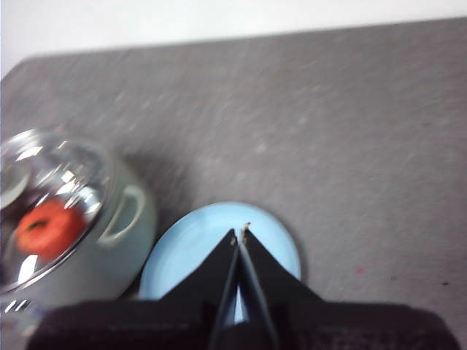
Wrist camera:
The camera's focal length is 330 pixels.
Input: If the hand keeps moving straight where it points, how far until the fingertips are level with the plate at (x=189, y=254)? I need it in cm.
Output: Something like 26.7 cm.
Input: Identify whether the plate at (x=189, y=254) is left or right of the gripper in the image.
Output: That's left.
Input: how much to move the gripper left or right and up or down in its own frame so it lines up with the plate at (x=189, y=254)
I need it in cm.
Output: It's 6.8 cm to the left and 19.6 cm down.
